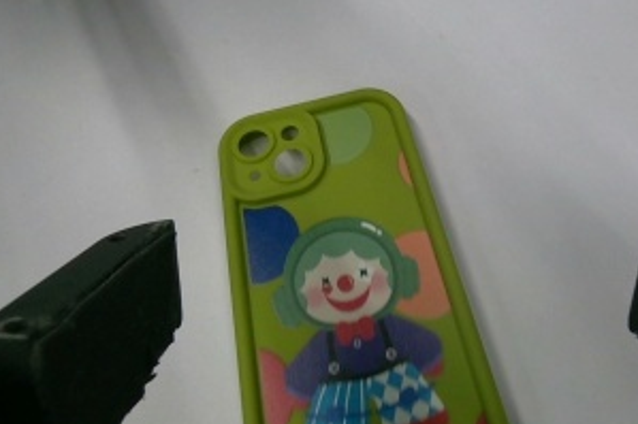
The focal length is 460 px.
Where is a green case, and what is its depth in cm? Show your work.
Pixel: (365, 380)
Opposite edges: (233, 291), (454, 270)
Size in the image = sqrt((454 - 233)^2 + (291 - 270)^2) = 222 px
Physical size ≈ 7.4 cm
Depth = focal length * physical size / size in the image = 460 * 7.4 / 222 = 15.3 cm
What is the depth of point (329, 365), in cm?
14.3
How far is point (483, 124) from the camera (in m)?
0.188
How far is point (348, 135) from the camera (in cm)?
18.1
